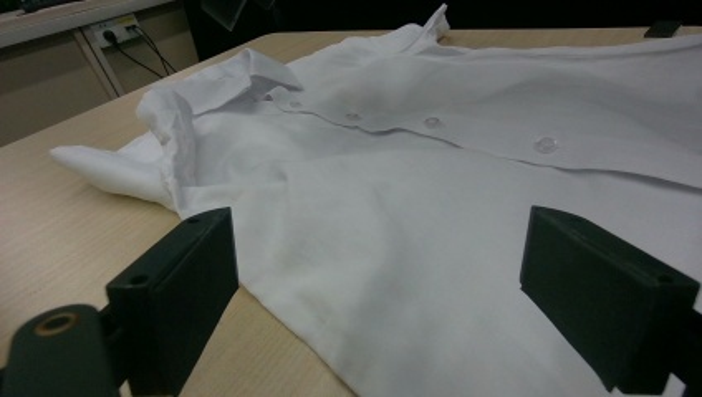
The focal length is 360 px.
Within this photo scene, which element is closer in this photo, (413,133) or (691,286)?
(691,286)

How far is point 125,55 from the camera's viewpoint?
141.2 centimetres

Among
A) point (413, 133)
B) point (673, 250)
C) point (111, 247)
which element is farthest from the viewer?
point (413, 133)

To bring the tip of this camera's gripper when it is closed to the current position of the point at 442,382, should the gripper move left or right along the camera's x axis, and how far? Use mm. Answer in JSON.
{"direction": "right", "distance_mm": 22}

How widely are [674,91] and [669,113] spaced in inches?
1.46

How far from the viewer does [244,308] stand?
0.162m

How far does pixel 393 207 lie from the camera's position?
0.200m

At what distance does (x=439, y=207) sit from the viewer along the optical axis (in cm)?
19.4

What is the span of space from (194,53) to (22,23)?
1.901 ft

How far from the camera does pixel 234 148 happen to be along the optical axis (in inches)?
11.17

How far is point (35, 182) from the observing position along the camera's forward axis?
0.992ft

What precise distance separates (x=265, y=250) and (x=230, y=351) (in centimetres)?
5.5

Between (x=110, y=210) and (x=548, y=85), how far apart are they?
345 millimetres

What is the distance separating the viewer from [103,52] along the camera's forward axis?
135.4 cm

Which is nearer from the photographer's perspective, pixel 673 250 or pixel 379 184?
pixel 673 250

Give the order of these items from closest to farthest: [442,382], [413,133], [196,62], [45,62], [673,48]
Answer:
1. [442,382]
2. [413,133]
3. [673,48]
4. [45,62]
5. [196,62]

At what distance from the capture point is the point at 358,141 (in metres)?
0.267

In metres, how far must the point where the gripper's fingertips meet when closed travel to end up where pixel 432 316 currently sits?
0.054

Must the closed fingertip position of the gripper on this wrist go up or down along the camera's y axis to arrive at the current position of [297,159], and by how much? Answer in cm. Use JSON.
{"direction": "up", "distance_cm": 3.6}

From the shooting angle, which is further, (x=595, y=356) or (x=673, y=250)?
(x=673, y=250)

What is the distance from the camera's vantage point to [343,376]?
0.424ft

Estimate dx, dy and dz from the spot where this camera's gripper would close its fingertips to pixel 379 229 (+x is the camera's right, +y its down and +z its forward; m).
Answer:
(0.006, 0.008, 0.075)

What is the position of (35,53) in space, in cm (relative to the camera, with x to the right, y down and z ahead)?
(-107.1, -49.5, 121.3)

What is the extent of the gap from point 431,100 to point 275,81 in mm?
153

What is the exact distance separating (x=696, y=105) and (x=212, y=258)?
12.14 inches

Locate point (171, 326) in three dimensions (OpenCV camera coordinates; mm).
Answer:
(-34, 24, 67)

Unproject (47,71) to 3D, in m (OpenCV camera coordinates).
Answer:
(-1.063, -0.447, 1.249)
